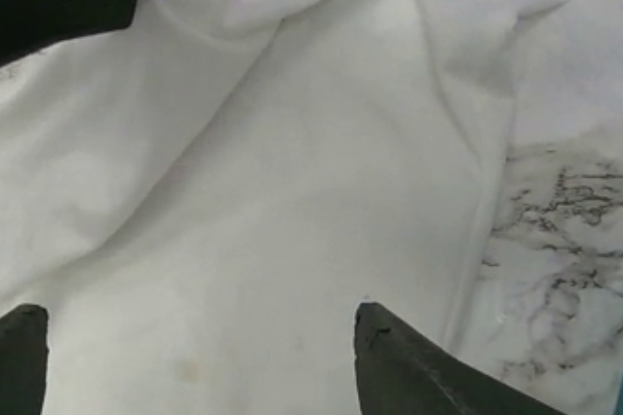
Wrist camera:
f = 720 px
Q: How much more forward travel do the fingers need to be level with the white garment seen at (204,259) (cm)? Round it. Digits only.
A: 10
